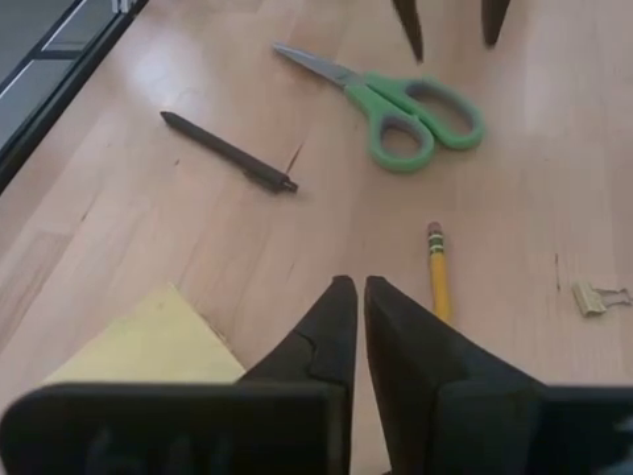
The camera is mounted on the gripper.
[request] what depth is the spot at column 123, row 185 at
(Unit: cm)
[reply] 31.7 centimetres
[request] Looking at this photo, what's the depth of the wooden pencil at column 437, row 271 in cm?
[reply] 23.2 centimetres
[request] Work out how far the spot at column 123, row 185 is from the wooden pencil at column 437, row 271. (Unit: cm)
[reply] 23.0 centimetres
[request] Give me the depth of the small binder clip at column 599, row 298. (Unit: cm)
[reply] 21.2 centimetres
